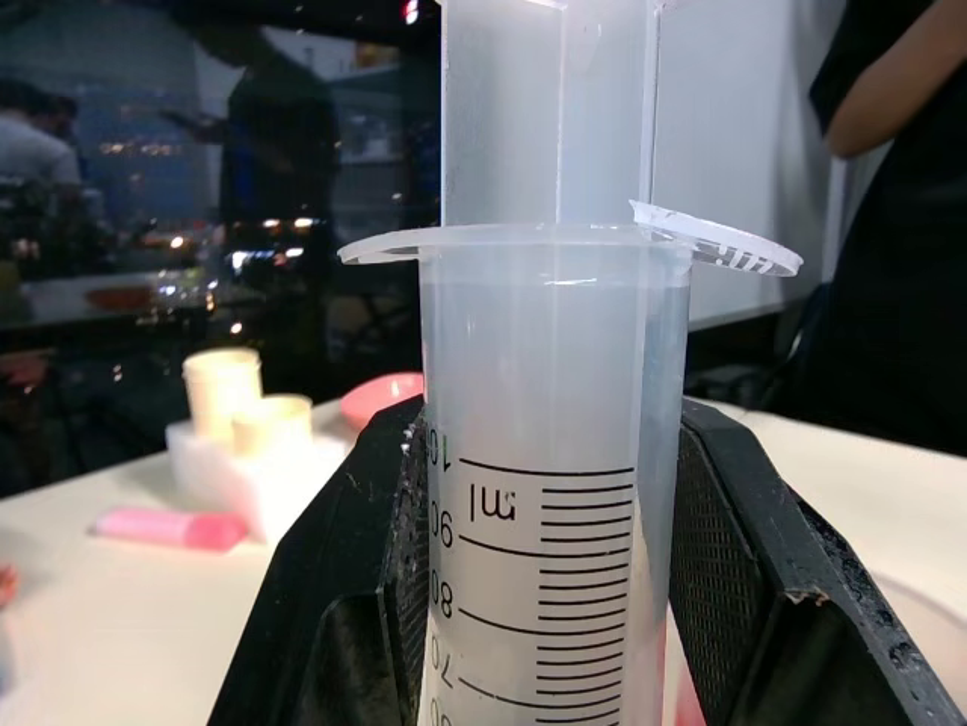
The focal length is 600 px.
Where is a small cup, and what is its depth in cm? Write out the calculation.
Pixel: (222, 378)
Edges: (189, 398), (260, 393)
Size in pixels = sqrt((260 - 189)^2 + (398 - 393)^2) = 71 px
Physical size: about 5.5 cm
Depth = focal length * physical size / size in pixels = 600 * 5.5 / 71 = 46.5 cm
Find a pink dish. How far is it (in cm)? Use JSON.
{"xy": [364, 401], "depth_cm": 64.9}
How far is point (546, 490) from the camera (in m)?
0.075
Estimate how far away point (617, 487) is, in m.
0.075
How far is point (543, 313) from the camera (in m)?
0.074
